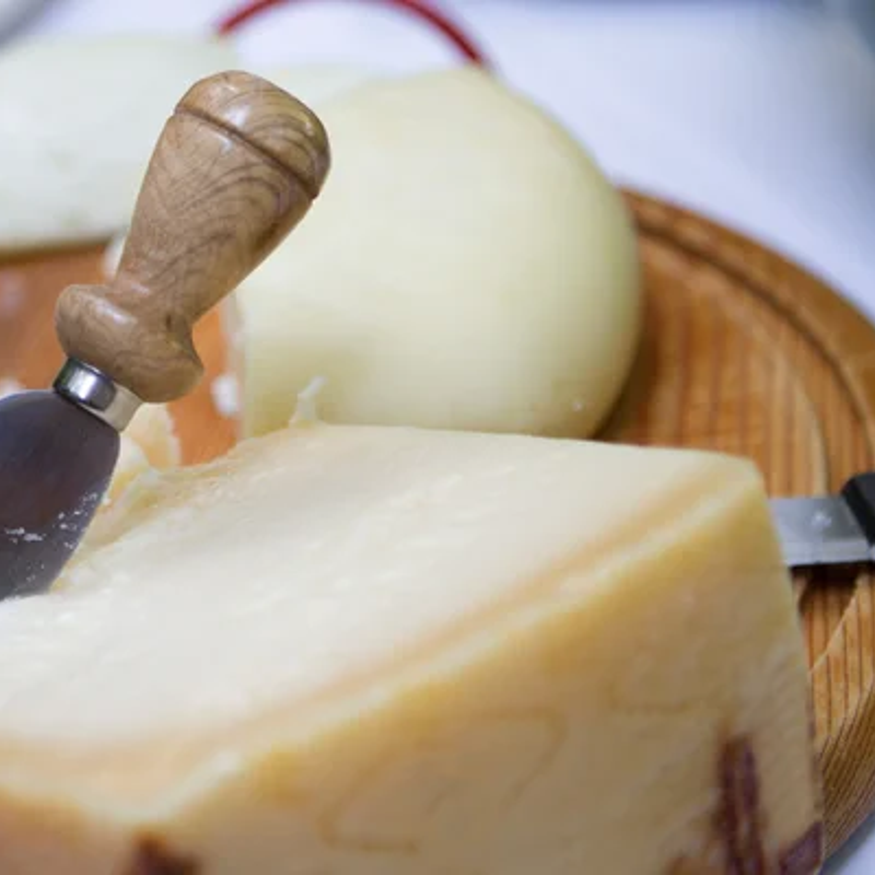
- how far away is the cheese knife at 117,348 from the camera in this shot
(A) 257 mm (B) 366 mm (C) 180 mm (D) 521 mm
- B
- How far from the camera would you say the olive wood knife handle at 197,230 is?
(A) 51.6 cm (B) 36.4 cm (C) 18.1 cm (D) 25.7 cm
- B
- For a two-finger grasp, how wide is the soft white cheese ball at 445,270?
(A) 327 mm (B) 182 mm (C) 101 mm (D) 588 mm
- C
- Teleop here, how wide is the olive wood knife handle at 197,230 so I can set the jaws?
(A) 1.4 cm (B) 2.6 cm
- B
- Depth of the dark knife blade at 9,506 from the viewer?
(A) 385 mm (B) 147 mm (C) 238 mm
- A
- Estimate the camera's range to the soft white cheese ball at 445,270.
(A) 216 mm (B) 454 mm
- B
